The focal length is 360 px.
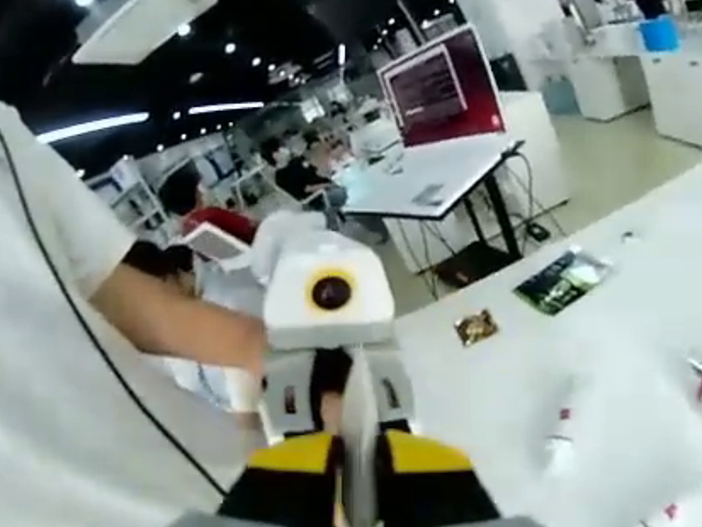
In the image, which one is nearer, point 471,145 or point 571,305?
point 571,305

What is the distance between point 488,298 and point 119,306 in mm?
542

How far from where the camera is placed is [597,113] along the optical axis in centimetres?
282.7

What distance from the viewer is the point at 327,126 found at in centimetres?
486.5

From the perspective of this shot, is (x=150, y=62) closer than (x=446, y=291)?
No

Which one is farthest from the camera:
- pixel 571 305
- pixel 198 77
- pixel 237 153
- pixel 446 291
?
pixel 237 153

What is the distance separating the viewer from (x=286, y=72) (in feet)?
14.881

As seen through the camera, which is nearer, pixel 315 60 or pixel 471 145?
pixel 471 145

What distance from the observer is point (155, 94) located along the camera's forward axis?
154.25 inches

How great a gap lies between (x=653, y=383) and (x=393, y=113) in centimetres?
80.2

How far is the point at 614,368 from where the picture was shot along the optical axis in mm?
335

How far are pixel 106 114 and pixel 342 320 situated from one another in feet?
16.272

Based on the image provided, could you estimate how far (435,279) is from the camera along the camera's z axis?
2.055 metres

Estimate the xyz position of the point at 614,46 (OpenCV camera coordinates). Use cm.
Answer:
(236.1, -199.7, 210.6)

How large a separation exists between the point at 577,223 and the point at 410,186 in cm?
165.3

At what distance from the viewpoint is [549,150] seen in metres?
1.869

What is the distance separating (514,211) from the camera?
2.110 m

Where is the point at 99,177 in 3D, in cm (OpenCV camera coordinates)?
(-381.7, -133.7, 432.9)

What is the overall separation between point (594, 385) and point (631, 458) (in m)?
0.113

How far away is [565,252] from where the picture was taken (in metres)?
0.563

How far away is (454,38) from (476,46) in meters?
0.057

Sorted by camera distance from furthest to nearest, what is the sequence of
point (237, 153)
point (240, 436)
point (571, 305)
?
point (237, 153), point (571, 305), point (240, 436)

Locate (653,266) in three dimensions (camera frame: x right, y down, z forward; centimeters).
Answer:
(47.4, -0.1, 41.2)
